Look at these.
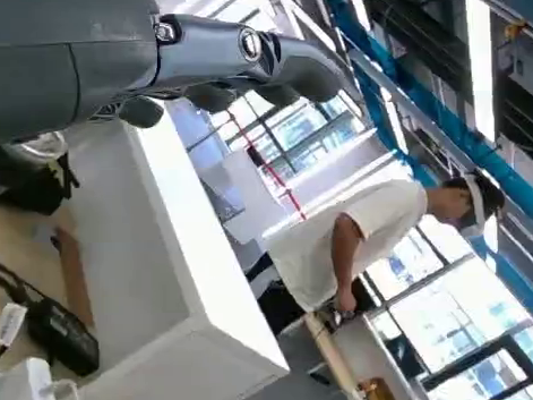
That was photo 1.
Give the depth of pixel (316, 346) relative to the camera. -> 275.0cm
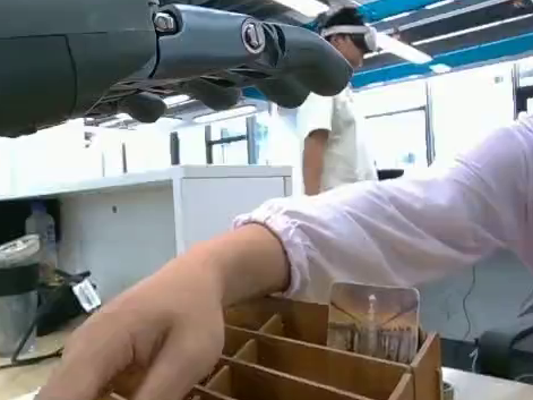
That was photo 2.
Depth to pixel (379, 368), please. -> 25.5cm
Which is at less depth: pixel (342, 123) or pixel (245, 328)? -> Pixel (245, 328)
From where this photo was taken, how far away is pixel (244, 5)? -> 416.9cm
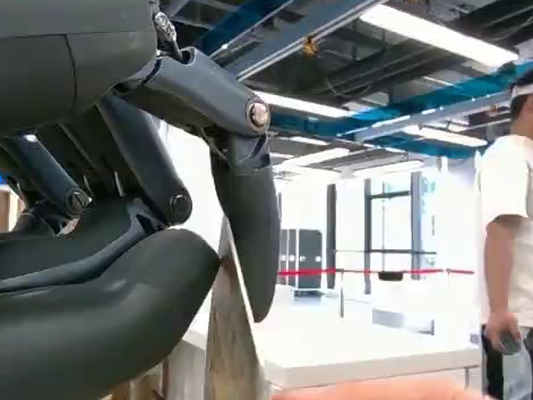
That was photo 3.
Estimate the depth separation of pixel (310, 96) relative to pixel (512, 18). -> 139.3cm
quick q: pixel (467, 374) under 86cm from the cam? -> Yes
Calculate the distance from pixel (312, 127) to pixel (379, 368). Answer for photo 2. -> 167.2cm
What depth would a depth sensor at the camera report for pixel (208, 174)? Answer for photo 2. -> 58.3cm
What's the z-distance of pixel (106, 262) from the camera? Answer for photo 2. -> 99.0cm
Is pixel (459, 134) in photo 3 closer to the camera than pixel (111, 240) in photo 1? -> No
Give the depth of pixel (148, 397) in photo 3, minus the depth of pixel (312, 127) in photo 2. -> -106.2cm
